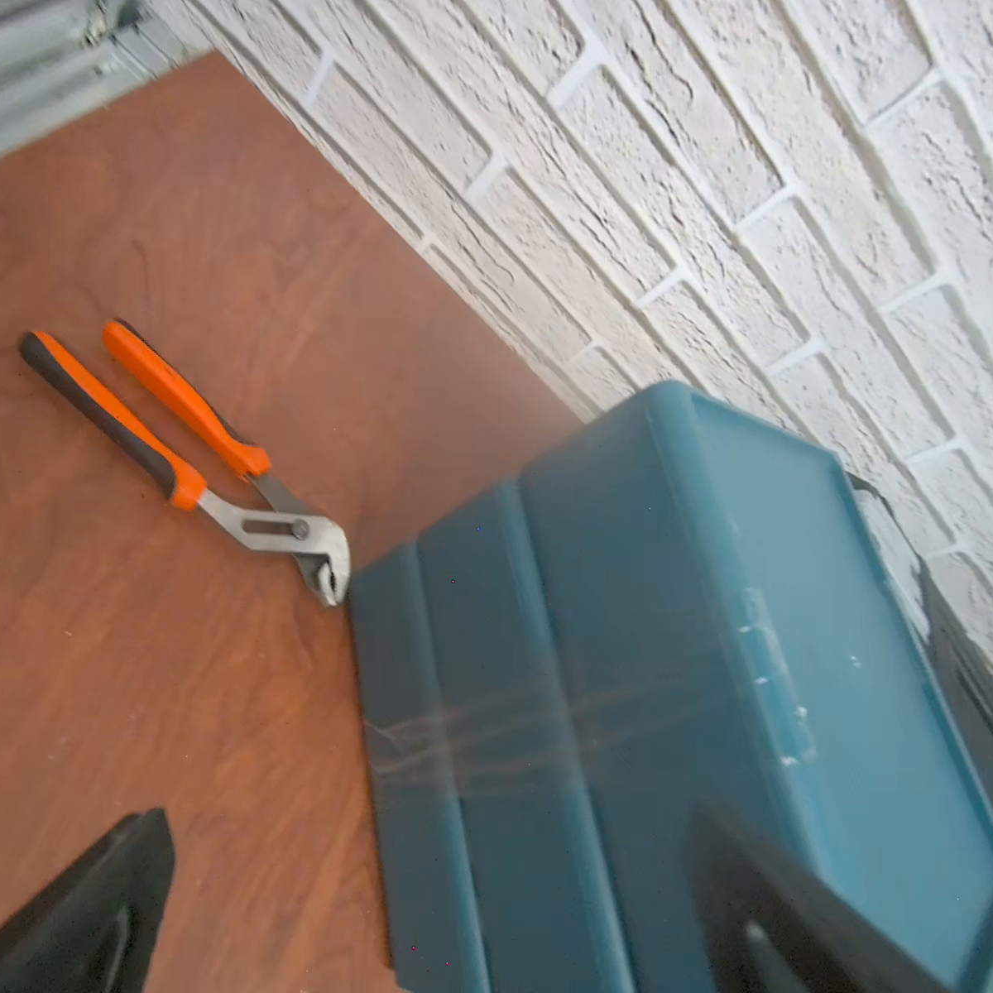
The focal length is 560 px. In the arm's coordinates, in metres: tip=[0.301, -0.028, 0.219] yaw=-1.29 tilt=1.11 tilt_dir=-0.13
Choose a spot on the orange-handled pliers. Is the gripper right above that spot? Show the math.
Orange-handled pliers: pixel (245, 524)
Where the gripper would land: (134, 819)
Error right in the image ≈ 0.025 m
Error up in the image ≈ 0.140 m
Image right, in the arm's axes = (cos(yaw), sin(yaw)) = (cos(-1.29), sin(-1.29)) = (0.277, -0.961)
Image up, in the arm's axes = (-sin(yaw), cos(yaw)) = (0.961, 0.277)
Move = error right × image right + error up × image up = 0.025 × (0.277, -0.961) + 0.140 × (0.961, 0.277) = (0.141, 0.015) m
New position = tip + move = (0.301, -0.028) + (0.141, 0.015) = (0.442, -0.013) m
Length of the move = √(0.141² + 0.015²) = 0.142 m
Lined up (within 0.02 m)? 0.142 ≥ 0.02, so no
